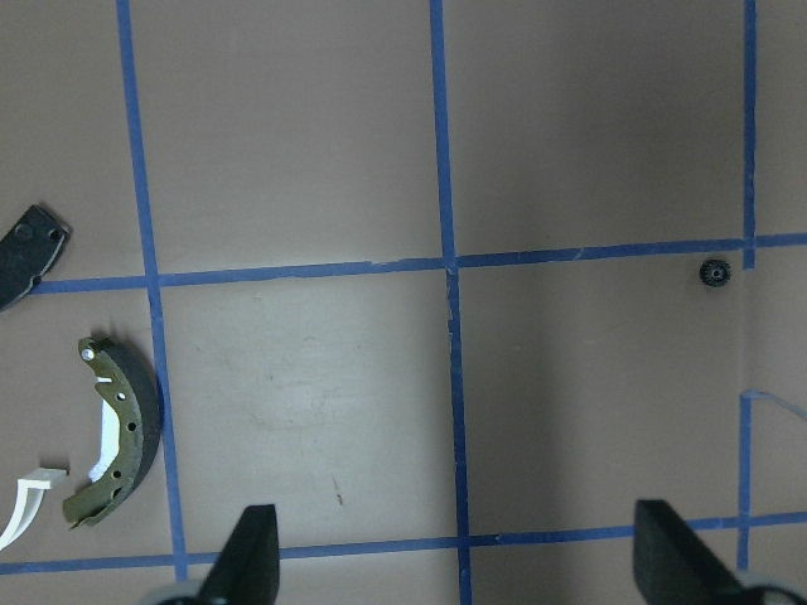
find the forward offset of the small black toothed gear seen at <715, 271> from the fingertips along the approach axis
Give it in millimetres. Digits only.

319

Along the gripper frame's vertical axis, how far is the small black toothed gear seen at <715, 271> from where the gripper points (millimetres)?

up: 49

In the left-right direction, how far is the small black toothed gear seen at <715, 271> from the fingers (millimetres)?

right: 233

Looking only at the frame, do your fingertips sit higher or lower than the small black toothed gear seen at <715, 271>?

lower

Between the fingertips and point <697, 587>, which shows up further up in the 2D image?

the fingertips

